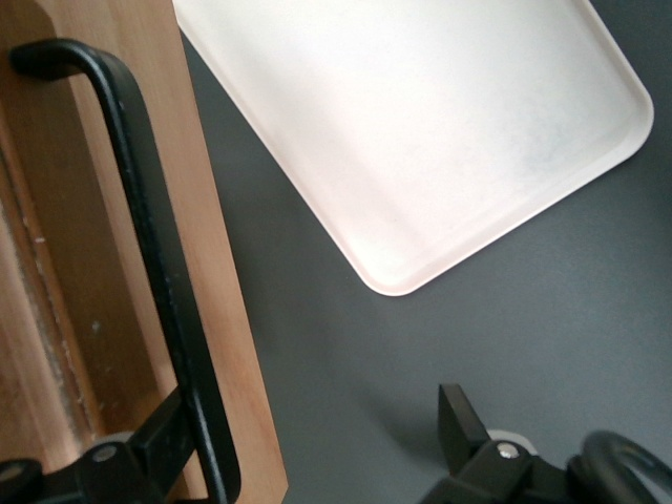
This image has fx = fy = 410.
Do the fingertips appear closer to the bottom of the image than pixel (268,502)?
no
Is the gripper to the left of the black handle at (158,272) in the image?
no
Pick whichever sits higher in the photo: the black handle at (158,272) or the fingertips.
the black handle at (158,272)
